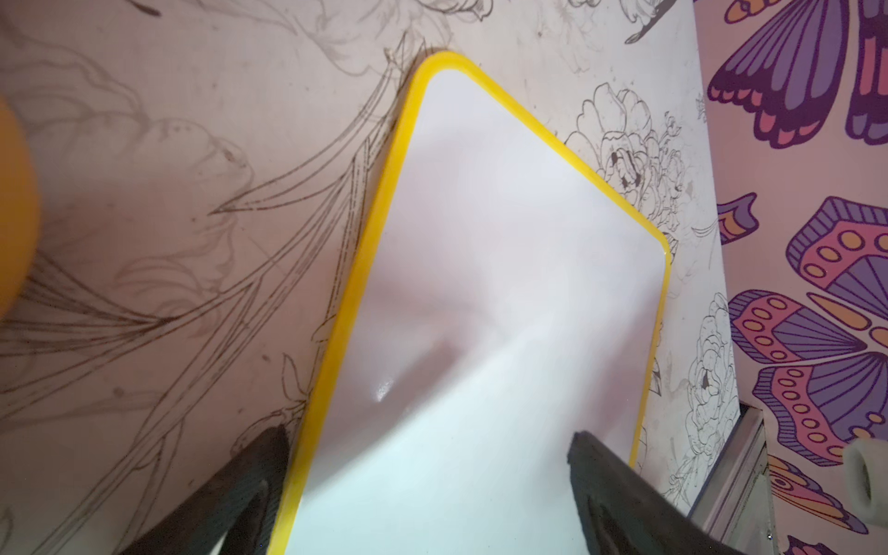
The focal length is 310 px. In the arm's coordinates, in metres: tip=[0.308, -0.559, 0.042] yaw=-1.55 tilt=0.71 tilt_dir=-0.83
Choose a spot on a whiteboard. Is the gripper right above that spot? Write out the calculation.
Whiteboard: at (497, 320)
Where the gripper would land: (397, 418)
Gap right in the image ≈ 0.047 m
Gap up in the image ≈ 0.029 m
Image right, in the arm's axes = (cos(yaw), sin(yaw)) = (cos(-1.55), sin(-1.55)) = (0.021, -1.000)
Image up, in the arm's axes = (-sin(yaw), cos(yaw)) = (1.000, 0.021)
Move = gap right × image right + gap up × image up = 0.047 × (0.021, -1.000) + 0.029 × (1.000, 0.021) = (0.030, -0.046) m
Goal = tip + move = (0.308, -0.559) + (0.030, -0.046) = (0.338, -0.605) m
Length of the move = √(0.030² + (-0.046)²) = 0.055 m
Lined up (within 0.02 m)? 0.055 ≥ 0.02, so no
